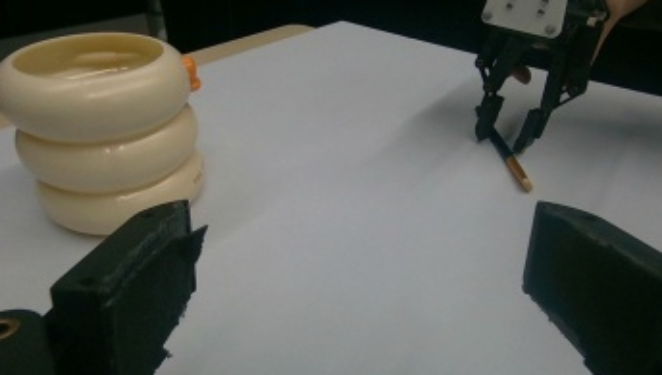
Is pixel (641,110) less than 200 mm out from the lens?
No

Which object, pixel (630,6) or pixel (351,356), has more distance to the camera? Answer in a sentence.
Comparing pixel (351,356) and pixel (630,6), the more distant object is pixel (630,6).

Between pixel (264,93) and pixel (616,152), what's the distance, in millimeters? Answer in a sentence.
Measured in 3D, the distance from pixel (264,93) to pixel (616,152) is 348 mm.

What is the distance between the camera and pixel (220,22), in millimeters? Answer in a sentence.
The camera sees pixel (220,22) at a depth of 1899 mm.

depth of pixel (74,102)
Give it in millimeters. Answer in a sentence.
In this image, the depth of pixel (74,102) is roughly 204 mm.

